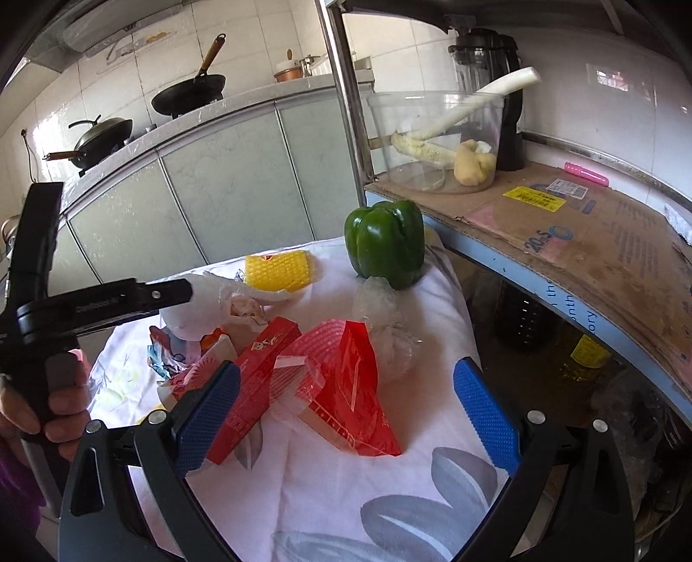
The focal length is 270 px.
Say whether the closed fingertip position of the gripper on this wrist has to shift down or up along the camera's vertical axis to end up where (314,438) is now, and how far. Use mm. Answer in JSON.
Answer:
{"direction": "down", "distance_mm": 76}

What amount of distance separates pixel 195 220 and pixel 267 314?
644 millimetres

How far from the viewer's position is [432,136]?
1.267 feet

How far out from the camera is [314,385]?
0.449 feet

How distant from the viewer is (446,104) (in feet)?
1.078

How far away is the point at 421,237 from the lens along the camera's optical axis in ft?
0.819

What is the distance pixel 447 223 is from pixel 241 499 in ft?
1.164

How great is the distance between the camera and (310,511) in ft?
0.424

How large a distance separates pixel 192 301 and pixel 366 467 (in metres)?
0.179

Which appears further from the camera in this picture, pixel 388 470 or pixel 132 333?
pixel 132 333

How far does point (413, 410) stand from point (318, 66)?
1.083 metres

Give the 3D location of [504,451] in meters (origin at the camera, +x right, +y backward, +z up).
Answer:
(0.048, -0.060, -0.051)

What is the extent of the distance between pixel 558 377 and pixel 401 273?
20.75 inches

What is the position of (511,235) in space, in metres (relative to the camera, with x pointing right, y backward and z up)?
(0.179, -0.248, 0.056)

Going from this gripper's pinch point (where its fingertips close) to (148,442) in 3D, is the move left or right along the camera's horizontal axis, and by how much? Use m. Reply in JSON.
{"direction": "left", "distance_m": 0.058}

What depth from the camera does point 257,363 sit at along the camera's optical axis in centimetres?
19.1

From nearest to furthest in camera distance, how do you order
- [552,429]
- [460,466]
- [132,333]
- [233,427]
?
[552,429]
[460,466]
[233,427]
[132,333]

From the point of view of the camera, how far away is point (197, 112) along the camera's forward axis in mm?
562

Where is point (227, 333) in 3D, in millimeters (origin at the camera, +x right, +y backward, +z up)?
(-104, -213, -41)

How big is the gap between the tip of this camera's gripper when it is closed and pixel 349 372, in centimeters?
2.0

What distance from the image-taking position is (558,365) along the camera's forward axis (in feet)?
1.534

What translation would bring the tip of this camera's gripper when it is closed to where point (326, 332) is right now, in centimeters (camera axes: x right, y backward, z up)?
(-1.4, -3.7, 0.8)

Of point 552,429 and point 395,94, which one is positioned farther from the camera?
point 395,94

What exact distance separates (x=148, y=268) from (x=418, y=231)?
869mm

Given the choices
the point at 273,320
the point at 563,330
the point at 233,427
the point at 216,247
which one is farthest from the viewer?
the point at 216,247

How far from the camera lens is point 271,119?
69.6cm

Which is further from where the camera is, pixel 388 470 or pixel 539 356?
pixel 539 356
